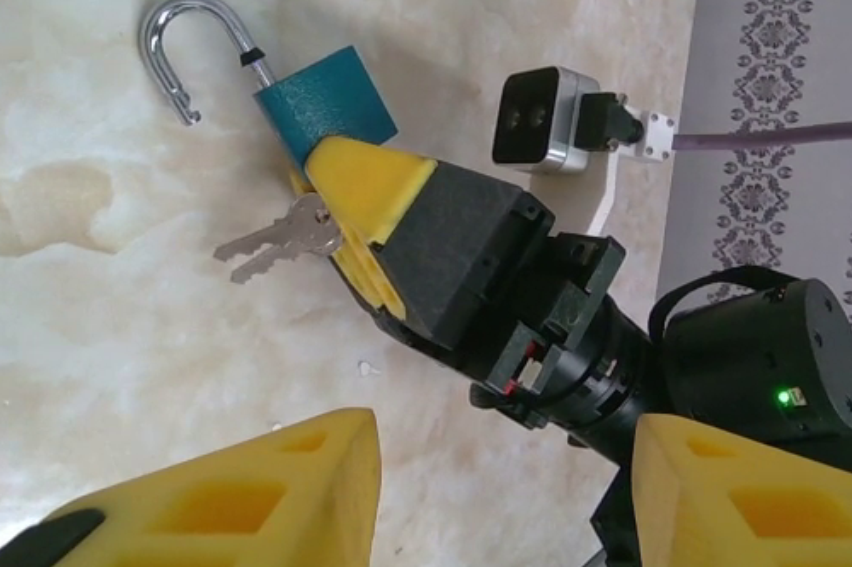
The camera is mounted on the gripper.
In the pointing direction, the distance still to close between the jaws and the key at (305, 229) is 5.8 in.
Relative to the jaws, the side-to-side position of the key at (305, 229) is 2.9 in left.
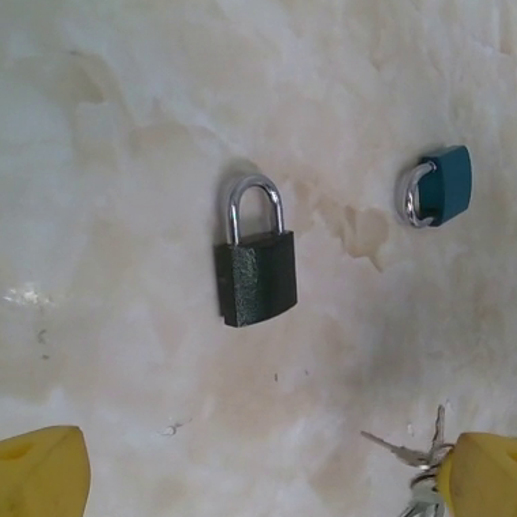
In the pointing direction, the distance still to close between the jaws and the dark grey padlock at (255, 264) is 3.7 in.
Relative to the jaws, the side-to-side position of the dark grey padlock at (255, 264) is 0.2 in left.
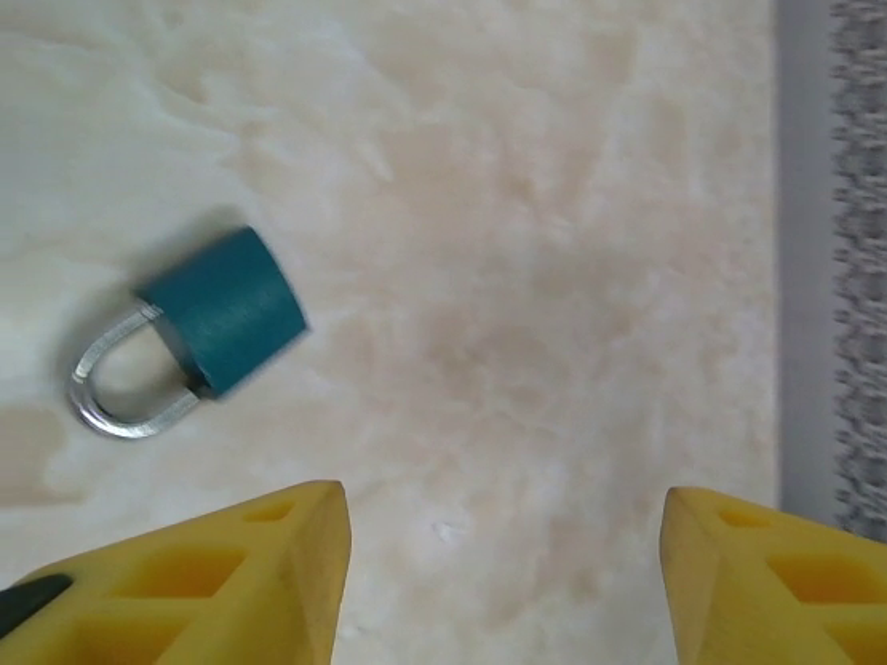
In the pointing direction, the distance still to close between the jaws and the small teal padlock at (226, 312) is 3.2 in.
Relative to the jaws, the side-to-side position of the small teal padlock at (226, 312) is 3.0 in left.
